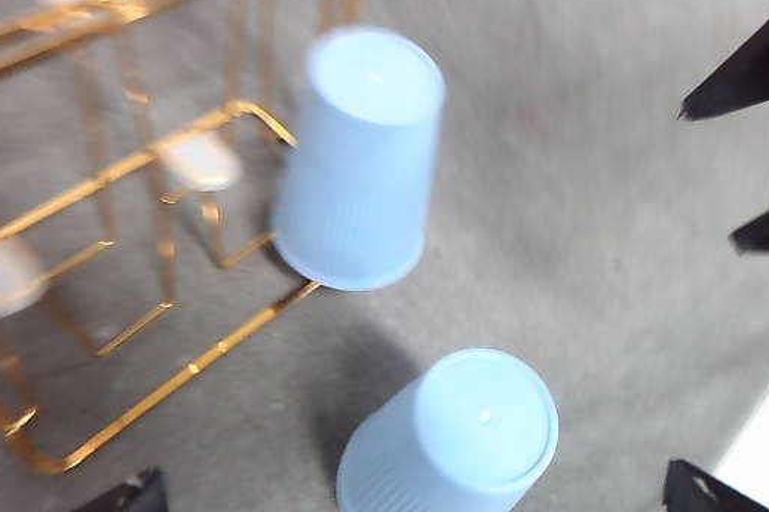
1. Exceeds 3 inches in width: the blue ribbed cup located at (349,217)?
no
